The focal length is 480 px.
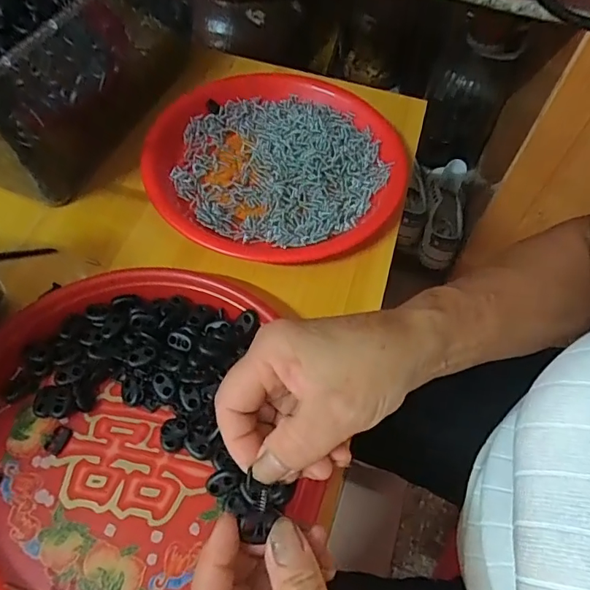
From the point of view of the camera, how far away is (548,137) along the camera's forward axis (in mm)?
664

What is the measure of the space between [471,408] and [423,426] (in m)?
0.041

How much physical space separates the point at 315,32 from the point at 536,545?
1034mm

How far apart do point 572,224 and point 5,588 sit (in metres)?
0.432

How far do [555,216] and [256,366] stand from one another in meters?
0.735

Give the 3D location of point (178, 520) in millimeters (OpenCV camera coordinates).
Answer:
(-71, 138, 296)

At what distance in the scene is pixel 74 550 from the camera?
285 millimetres

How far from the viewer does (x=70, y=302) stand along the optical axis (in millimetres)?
342

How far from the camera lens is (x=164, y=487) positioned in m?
0.305

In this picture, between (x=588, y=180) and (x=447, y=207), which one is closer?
(x=588, y=180)

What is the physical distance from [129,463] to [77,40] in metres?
0.350

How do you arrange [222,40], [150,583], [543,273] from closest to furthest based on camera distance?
[150,583], [543,273], [222,40]

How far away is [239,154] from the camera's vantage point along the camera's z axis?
0.455 meters

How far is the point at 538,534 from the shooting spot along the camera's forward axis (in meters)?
0.222

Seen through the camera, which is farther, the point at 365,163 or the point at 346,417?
the point at 365,163

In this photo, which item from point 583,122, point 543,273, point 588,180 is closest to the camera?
point 543,273

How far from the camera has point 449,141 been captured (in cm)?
103.0

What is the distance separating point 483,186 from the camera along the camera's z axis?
1118 mm

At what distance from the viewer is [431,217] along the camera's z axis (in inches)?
37.96

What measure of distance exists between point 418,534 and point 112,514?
63.0cm

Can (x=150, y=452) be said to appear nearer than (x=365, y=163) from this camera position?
Yes

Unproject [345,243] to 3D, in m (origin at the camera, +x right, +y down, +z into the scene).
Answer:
(0.041, -0.041, 0.389)

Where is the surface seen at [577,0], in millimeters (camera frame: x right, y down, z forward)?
(326, -340, 558)
